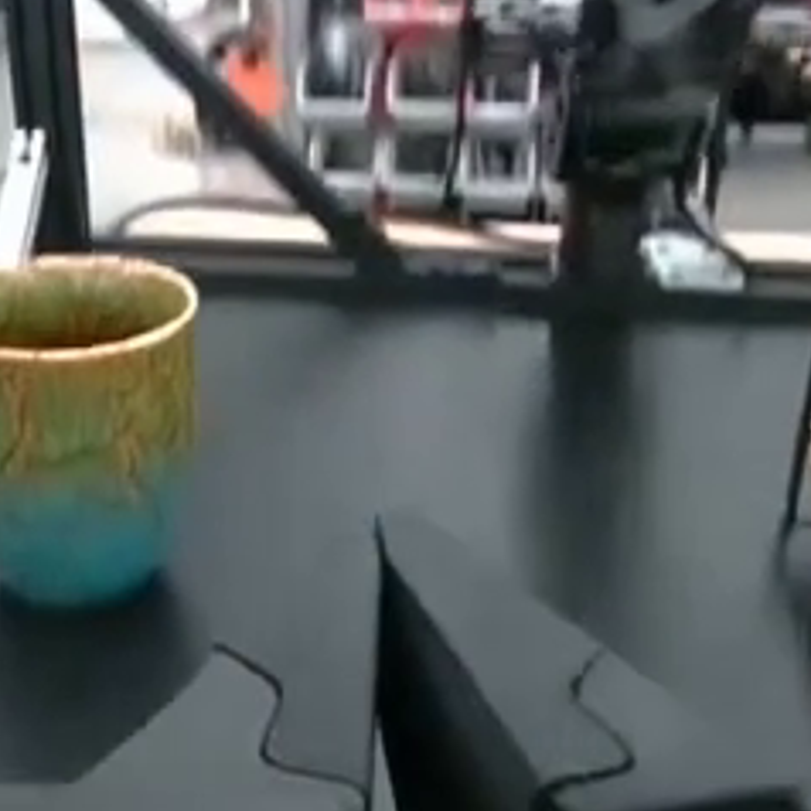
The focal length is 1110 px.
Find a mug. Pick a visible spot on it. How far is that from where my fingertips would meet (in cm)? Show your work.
Where the fingertips would meet: at (370, 552), depth ≈ 10.9 cm
Mug: at (59, 424), depth ≈ 36.3 cm
Ahead = object depth - fingertip depth = 36.3 - 10.9 = 25.4 cm
Right of the fingertips ≈ -7.7 cm
Down from the fingertips ≈ 0.1 cm
Distance = √(ahead² + right² + down²) = √(25.4² + (-7.7)² + 0.1²) = 26.5 cm
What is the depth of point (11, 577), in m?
0.406
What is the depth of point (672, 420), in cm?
54.7
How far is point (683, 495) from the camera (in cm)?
48.4
